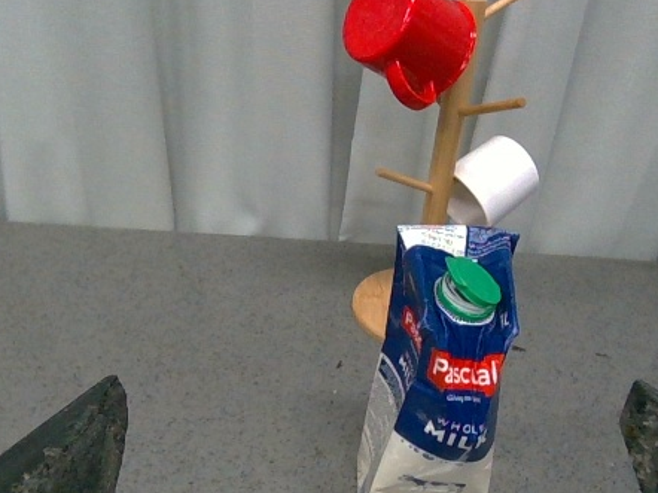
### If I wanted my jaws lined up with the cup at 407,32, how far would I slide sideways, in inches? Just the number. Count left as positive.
-2.0

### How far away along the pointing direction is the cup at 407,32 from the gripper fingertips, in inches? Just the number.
13.5

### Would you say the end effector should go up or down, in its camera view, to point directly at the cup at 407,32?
up

